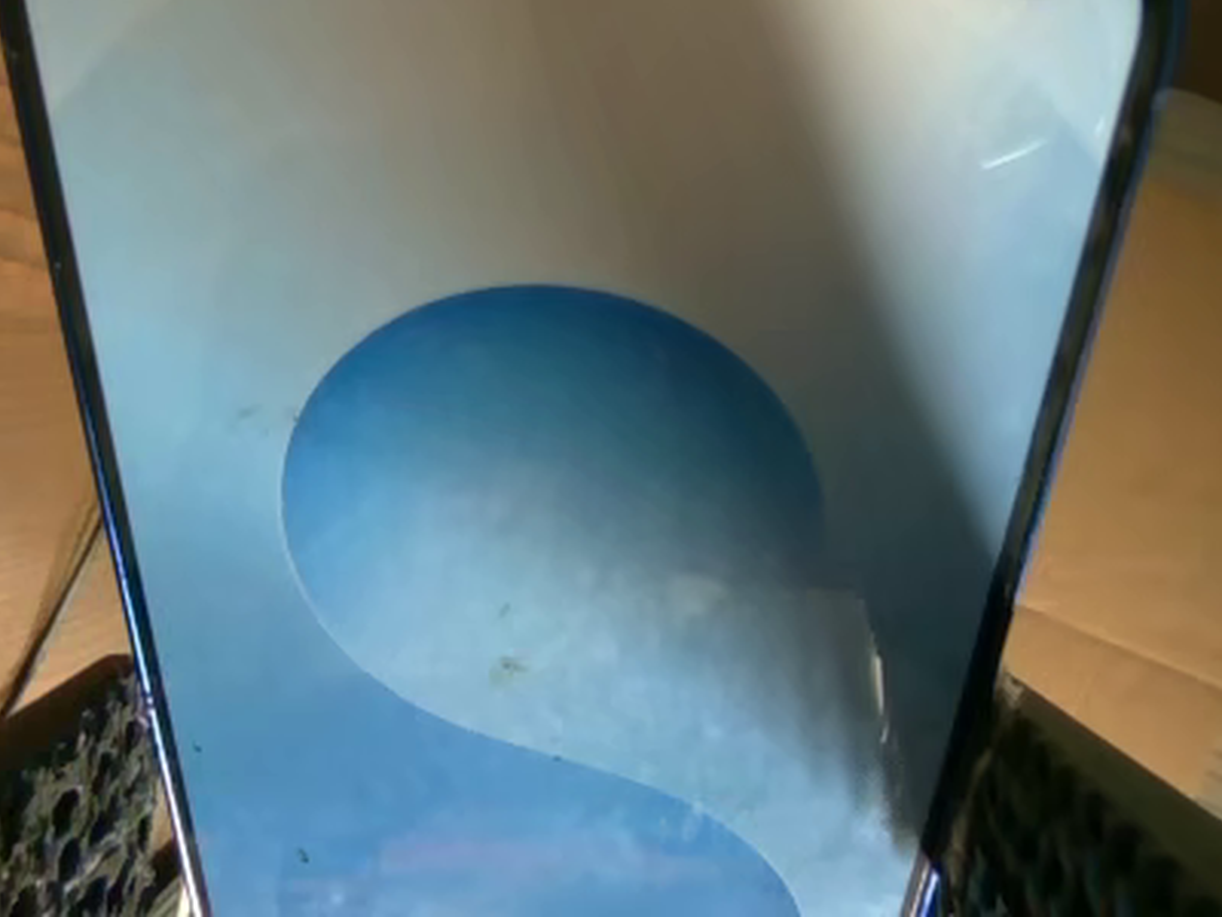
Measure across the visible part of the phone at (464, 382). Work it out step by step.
True size: about 7.8 cm
Endpoints: (75, 372), (1070, 400)
Size in pixels = sqrt((1070 - 75)^2 + (400 - 372)^2) = 995 px
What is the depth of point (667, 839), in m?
0.095
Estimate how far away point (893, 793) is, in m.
0.091
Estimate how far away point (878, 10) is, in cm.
6.6
